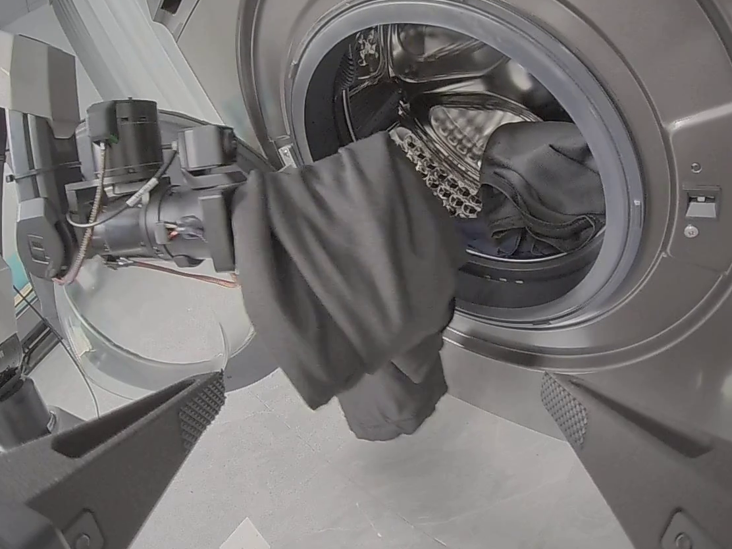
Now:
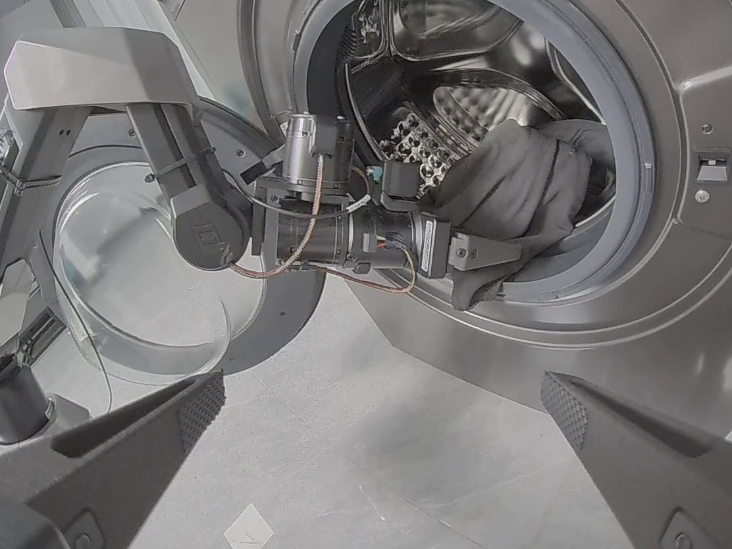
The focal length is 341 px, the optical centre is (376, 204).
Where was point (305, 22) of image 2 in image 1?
[303, 53]
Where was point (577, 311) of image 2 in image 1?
[570, 337]
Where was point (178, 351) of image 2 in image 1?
[176, 369]
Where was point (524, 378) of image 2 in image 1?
[520, 398]
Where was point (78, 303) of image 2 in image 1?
[77, 317]
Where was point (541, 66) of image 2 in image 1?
[536, 90]
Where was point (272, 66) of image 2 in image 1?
[270, 91]
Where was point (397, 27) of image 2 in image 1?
[395, 50]
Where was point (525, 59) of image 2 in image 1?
[521, 83]
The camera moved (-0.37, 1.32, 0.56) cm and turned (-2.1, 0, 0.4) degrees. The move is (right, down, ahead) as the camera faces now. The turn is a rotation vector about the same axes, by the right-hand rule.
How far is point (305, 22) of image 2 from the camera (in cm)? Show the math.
Match in image 1: (303, 53)
Lens distortion: too large to triangulate
Estimated depth ≈ 25.1 cm
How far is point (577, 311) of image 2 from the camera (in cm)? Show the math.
Match in image 1: (570, 337)
Lens distortion: too large to triangulate
Estimated depth ≈ 27.5 cm
